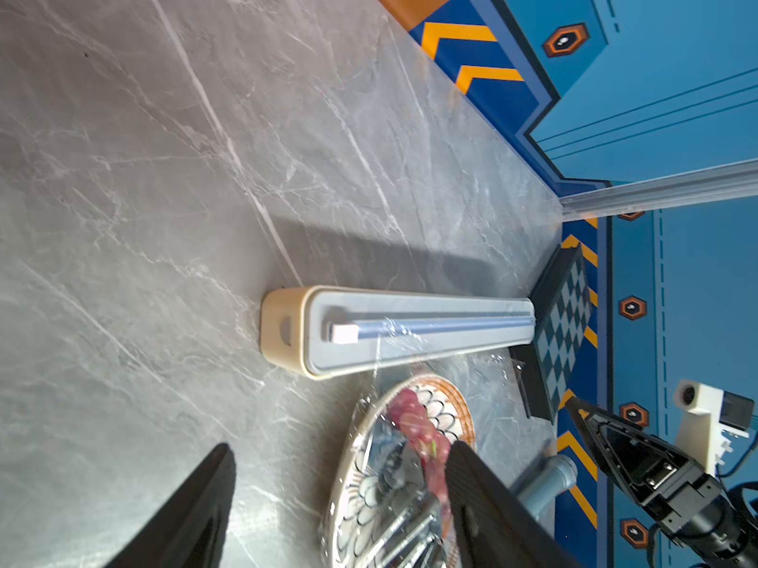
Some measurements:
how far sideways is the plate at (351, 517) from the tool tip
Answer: 6 millimetres to the right
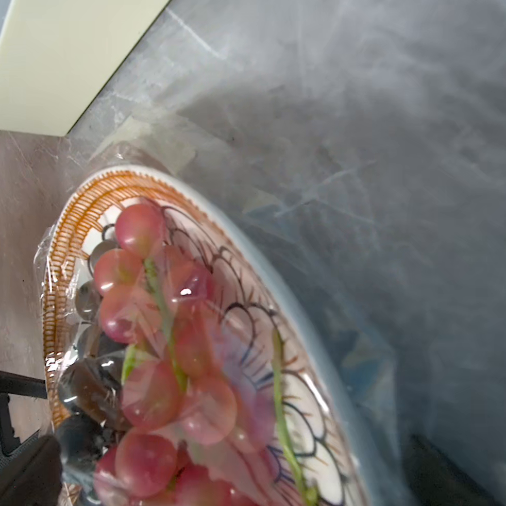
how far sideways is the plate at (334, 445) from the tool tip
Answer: 21 millimetres to the right
